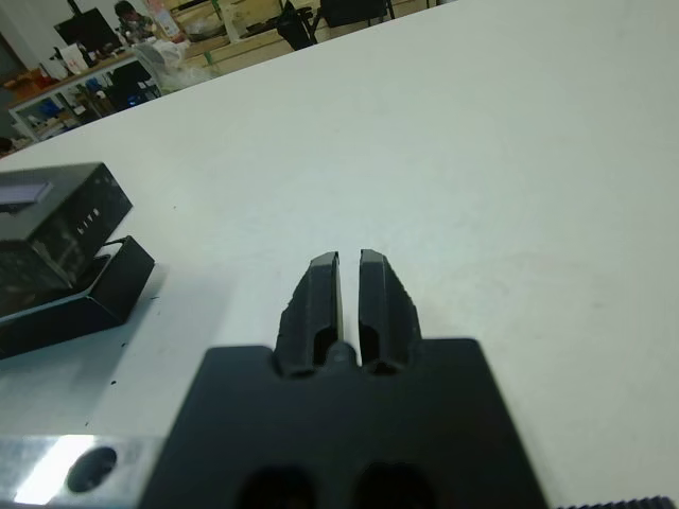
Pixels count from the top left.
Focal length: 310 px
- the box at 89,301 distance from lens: 5.8 in
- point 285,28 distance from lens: 82.1 in
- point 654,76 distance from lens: 7.9 in
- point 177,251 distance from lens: 7.8 in
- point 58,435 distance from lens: 4.9 in
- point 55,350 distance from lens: 6.4 in
